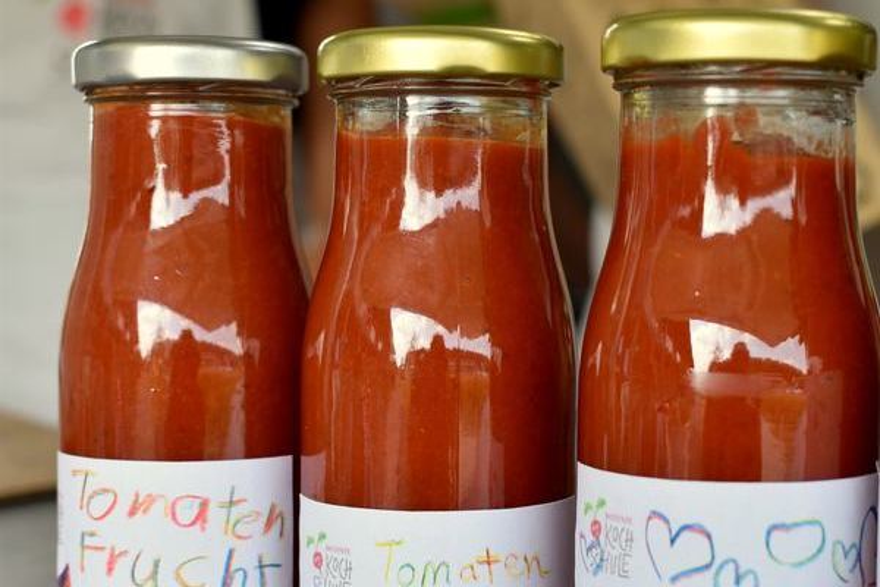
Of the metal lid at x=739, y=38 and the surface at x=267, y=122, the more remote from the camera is the surface at x=267, y=122.
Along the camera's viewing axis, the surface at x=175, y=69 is 15.2 inches out.
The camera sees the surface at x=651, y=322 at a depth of 13.5 inches.
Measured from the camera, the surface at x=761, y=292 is 13.3 inches away.
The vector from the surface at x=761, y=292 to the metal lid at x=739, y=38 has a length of 1.7 inches.
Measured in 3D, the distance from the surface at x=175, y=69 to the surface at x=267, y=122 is 1.1 inches.
